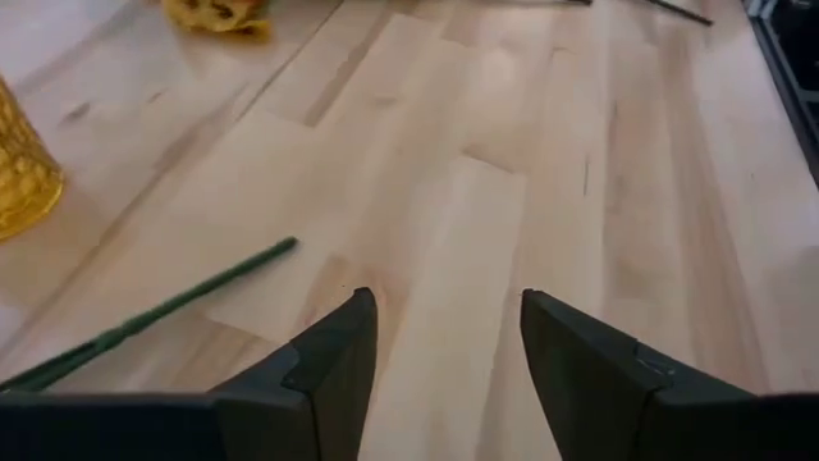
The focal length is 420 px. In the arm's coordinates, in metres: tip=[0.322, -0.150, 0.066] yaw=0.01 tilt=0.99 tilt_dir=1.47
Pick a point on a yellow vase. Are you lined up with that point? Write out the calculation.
Yellow vase: pixel (19, 179)
Where the gripper would land, going straight down: (408, 388)
Offset right in the picture: about -0.176 m
Offset up in the picture: about 0.075 m
Picture right, in the arm's axes = (cos(yaw), sin(yaw)) = (cos(0.01), sin(0.01)) = (1.000, 0.010)
Picture up, in the arm's axes = (-sin(yaw), cos(yaw)) = (-0.010, 1.000)
Move = offset right * picture right + offset up * picture up = -0.176 * (1.000, 0.010) + 0.075 * (-0.010, 1.000) = (-0.177, 0.073) m
Goal = tip + move = (0.322, -0.150) + (-0.177, 0.073) = (0.145, -0.077) m
Length of the move = sqrt((-0.177)^2 + 0.073^2) = 0.191 m
Lined up (within 0.02 m)? 0.191 >= 0.02, so no
